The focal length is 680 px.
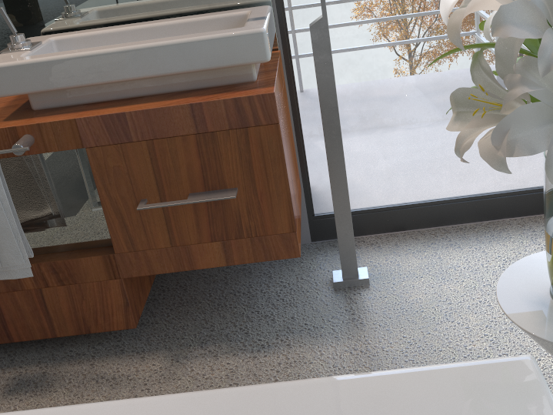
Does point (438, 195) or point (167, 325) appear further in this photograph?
point (438, 195)

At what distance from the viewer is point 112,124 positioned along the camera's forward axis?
1753 millimetres

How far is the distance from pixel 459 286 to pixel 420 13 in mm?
5955

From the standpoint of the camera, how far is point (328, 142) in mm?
1948

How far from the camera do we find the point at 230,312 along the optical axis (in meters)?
2.13

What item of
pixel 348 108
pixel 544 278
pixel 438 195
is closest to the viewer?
pixel 544 278

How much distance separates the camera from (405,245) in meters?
2.31

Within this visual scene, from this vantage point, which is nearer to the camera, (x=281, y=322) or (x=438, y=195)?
(x=281, y=322)

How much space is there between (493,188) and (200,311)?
5216 mm

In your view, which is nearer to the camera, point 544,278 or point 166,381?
point 544,278

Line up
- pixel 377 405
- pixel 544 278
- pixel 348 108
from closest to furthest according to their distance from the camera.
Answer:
pixel 377 405
pixel 544 278
pixel 348 108

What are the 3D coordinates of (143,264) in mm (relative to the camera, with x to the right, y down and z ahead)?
(-370, 158, 1936)

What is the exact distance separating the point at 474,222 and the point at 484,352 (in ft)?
2.30

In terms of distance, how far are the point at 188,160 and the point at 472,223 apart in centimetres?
111

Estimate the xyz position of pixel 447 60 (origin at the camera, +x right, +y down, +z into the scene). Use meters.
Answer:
(1.13, -0.97, 4.44)

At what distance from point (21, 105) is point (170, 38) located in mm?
503

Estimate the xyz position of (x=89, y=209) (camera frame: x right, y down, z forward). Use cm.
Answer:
(-52, 0, 192)

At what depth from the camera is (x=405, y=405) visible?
0.95 meters

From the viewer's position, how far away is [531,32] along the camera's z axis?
847 mm

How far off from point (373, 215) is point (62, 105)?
110 cm

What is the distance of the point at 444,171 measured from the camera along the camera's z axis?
7084 millimetres

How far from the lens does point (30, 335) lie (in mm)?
2056

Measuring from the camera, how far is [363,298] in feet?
6.82
